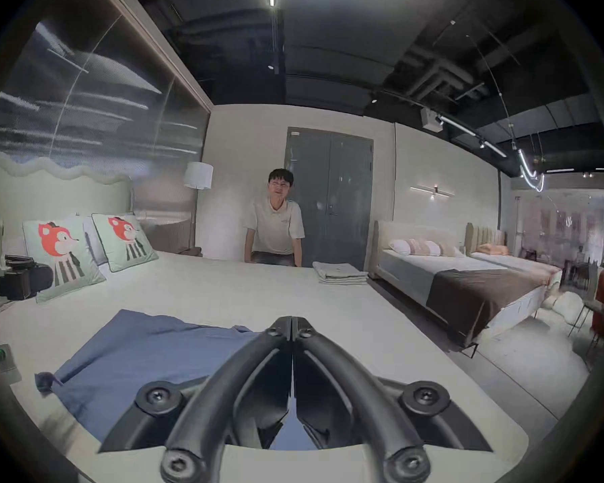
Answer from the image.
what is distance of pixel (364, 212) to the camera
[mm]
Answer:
2951 millimeters
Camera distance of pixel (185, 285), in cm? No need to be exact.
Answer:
78 centimeters
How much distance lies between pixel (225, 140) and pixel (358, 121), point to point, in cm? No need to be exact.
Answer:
224 centimeters
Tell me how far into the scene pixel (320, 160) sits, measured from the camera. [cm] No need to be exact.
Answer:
279 centimeters
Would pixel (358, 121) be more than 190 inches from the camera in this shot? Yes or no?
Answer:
no
